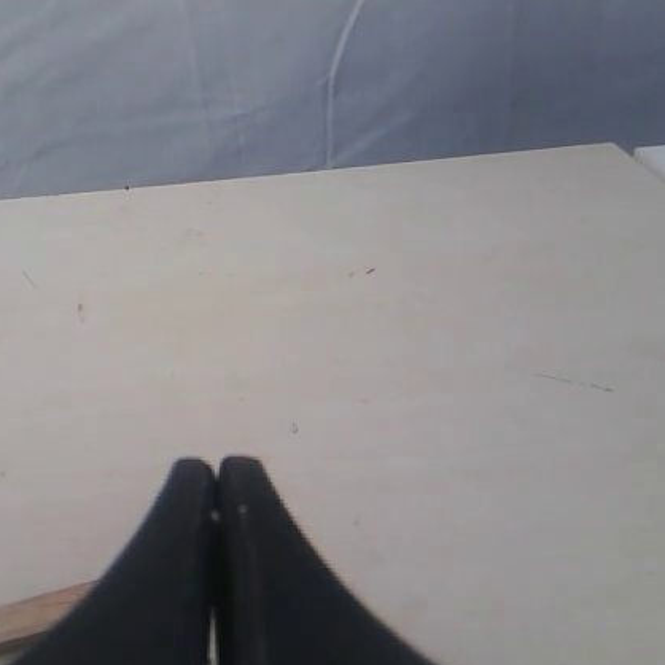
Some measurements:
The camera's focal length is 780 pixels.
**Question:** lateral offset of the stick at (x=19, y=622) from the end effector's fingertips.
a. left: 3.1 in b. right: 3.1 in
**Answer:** a.

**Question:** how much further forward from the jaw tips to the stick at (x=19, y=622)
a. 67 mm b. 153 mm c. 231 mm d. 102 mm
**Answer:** b.

